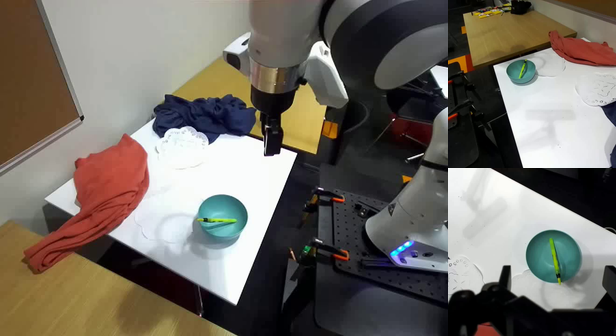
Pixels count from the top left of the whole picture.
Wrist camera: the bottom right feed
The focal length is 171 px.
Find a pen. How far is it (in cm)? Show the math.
Location: (554, 256)
Edges: (550, 238), (560, 284)
Apparent size = √((560 − 550)² + (284 − 238)²) = 47 px
Actual size ≈ 15.7 cm
Depth = focal length × actual size / apparent size = 171 × 15.7 / 47 = 57.1 cm
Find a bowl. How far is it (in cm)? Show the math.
Location: (537, 256)
Edges: (540, 232), (566, 280)
Apparent size = √((566 − 540)² + (280 − 232)²) = 55 px
Actual size ≈ 17.6 cm
Depth = focal length × actual size / apparent size = 171 × 17.6 / 55 = 54.7 cm
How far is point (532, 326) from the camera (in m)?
0.079
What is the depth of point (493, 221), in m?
0.631
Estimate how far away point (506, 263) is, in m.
0.649
